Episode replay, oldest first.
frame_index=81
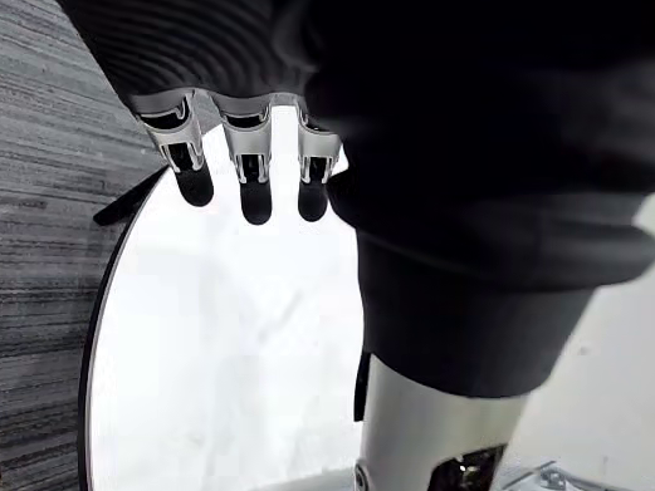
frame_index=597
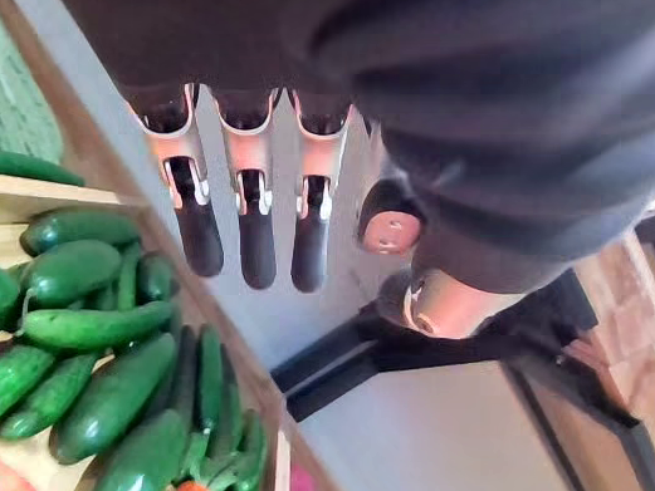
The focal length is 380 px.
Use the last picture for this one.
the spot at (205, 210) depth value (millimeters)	146
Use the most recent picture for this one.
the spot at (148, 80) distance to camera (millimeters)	82
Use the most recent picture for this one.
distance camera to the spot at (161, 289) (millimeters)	452
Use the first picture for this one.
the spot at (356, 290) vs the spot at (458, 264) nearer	spot at (458, 264)
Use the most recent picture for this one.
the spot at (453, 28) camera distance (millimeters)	51
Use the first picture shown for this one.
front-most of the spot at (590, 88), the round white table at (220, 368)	spot at (590, 88)
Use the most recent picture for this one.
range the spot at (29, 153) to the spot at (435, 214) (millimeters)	442
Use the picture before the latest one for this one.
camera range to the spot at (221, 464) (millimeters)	309
